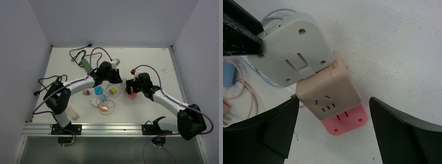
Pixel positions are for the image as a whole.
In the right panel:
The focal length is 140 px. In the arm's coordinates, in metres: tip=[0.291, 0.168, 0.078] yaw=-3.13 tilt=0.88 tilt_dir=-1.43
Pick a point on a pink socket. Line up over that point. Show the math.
Pink socket: pixel (332, 95)
Where the gripper would land: (333, 100)
Offset right in the picture: about 0.001 m
Offset up in the picture: about 0.006 m
Picture right, in the arm's axes = (cos(yaw), sin(yaw)) = (cos(-3.13), sin(-3.13)) = (-1.000, -0.012)
Picture up, in the arm's axes = (-sin(yaw), cos(yaw)) = (0.012, -1.000)
Move = offset right * picture right + offset up * picture up = 0.001 * (-1.000, -0.012) + 0.006 * (0.012, -1.000) = (-0.001, -0.006) m
New position = tip + move = (0.291, 0.168) + (-0.001, -0.006) = (0.290, 0.162) m
Distance to move = sqrt((-0.001)^2 + (-0.006)^2) = 0.006 m
Lined up already (within 0.02 m)? 0.006 < 0.02, so yes
